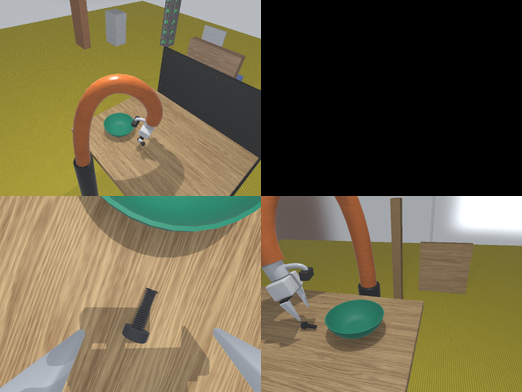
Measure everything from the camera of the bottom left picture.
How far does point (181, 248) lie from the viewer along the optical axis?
15.5cm

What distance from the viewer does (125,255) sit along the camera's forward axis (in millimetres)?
151

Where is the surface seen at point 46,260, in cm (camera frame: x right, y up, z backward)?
(-7.4, 3.0, -14.5)

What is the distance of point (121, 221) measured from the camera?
149 millimetres

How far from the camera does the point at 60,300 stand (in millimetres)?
147

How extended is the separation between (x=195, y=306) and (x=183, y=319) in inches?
0.67

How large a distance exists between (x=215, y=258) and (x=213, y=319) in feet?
0.197

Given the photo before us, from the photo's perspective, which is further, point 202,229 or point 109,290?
point 109,290

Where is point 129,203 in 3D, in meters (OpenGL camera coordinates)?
(0.000, 0.073, -0.133)

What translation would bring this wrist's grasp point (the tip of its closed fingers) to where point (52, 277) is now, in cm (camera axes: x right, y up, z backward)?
(-8.1, 3.8, -4.7)

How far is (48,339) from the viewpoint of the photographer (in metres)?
0.148

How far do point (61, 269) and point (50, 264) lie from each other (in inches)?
0.41

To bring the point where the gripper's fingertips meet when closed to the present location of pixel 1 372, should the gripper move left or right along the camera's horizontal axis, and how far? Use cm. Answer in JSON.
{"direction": "left", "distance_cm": 12.6}

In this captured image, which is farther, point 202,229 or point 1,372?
point 1,372

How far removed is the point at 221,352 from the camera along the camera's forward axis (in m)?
0.163

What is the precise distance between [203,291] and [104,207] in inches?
4.78

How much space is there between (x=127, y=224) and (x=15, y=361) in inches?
6.27

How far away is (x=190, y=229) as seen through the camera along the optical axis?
0.103 meters

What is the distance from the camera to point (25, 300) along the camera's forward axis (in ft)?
0.475

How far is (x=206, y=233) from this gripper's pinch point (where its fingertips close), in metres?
0.117

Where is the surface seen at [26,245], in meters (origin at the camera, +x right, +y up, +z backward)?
(-0.091, 0.043, -0.143)

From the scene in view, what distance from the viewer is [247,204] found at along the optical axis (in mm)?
114

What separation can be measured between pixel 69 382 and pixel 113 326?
65mm
